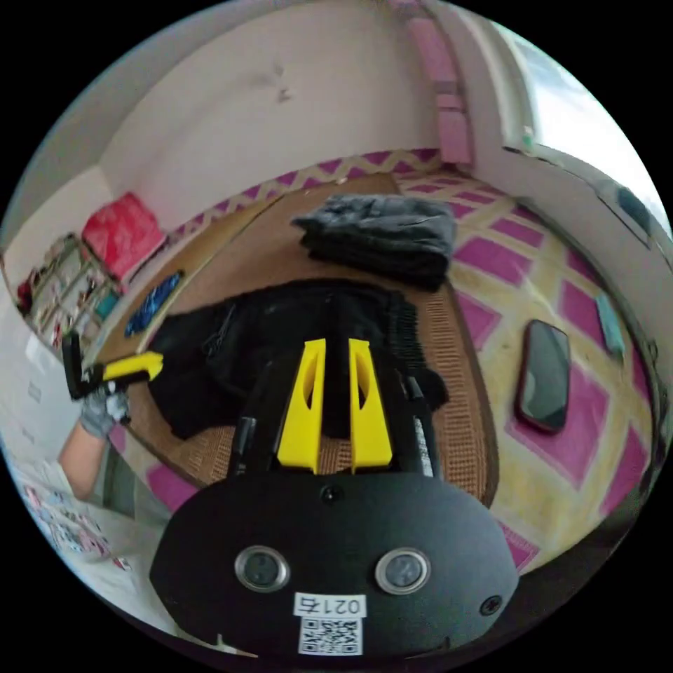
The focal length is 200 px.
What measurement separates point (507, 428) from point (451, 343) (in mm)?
172

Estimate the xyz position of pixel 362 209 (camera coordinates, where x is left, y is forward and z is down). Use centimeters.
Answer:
(-6.5, 50.4, -39.3)

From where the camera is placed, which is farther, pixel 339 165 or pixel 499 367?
pixel 339 165

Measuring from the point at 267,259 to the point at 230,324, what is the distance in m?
0.367

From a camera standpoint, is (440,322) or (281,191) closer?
(440,322)

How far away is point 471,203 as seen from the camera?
70.0 cm

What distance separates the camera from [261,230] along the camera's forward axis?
0.982 m

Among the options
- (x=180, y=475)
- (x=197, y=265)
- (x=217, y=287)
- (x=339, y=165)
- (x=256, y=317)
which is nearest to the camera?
(x=180, y=475)

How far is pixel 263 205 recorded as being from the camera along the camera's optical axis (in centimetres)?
148.6

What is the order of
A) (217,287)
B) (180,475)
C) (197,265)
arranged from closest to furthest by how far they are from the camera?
1. (180,475)
2. (217,287)
3. (197,265)

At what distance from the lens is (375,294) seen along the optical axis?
364mm

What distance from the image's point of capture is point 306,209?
1045mm

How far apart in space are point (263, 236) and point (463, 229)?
92.0 centimetres

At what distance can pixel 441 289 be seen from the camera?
1.305ft

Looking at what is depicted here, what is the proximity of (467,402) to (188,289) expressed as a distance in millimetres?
1101

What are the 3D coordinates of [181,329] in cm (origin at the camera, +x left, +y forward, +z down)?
(51.6, 53.2, -4.7)

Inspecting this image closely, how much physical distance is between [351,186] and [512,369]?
1.589m

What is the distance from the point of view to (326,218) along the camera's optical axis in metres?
0.468

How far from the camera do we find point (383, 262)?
1.338 ft

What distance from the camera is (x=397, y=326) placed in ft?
1.090

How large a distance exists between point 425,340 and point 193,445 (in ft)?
1.614

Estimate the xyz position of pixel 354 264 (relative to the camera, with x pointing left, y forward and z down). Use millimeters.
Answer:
(-38, 517, -215)

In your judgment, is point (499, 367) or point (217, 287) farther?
point (217, 287)
